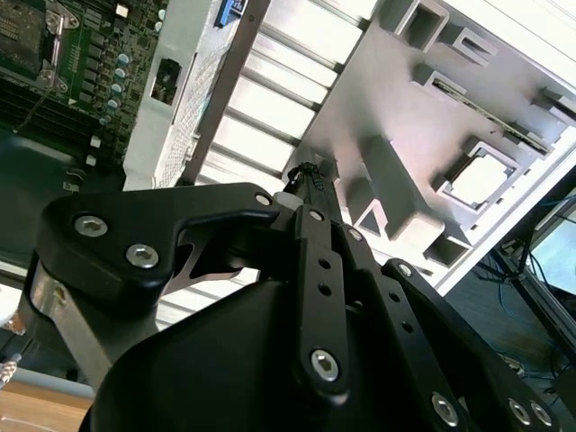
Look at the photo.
Prompt: quick q: pixel (37, 40) under 20 cm from the cam? True or false?
Response: false

Prompt: I want to know how far pixel (109, 360) is from the camera. Use centimetres. Roughly is fine.
Response: 7 cm

Prompt: Let me know the depth of pixel (482, 316). Use centimetres. Roughly is fine.
Response: 166 cm

Prompt: Where along the depth axis is pixel (230, 78), counting from the camera, in centimetres? Roughly is fine.
Response: 30 cm

Prompt: For this image, determine the depth of pixel (408, 74). Use centimetres. Roughly is fine.
Response: 31 cm

Prompt: How long would a straight line from pixel (209, 112) to pixel (482, 316) be, in centimetres? Roughly is fine.
Response: 176 cm

Prompt: What's the camera depth reading for pixel (209, 112), in centimetres? Roughly is fine.
Response: 32 cm

Prompt: How far back from the lens is pixel (258, 56), in centimetres? Roughly is fine.
Response: 31 cm

